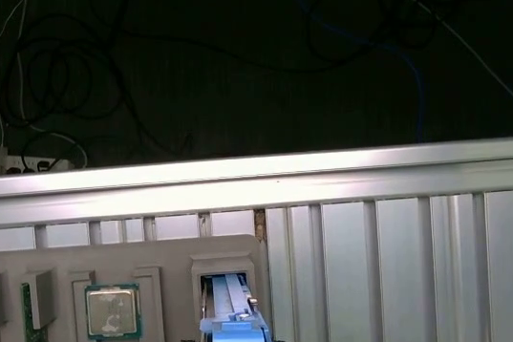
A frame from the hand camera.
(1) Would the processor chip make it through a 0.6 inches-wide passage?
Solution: Nope.
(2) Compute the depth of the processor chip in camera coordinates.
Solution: Approximately 10.0 inches.
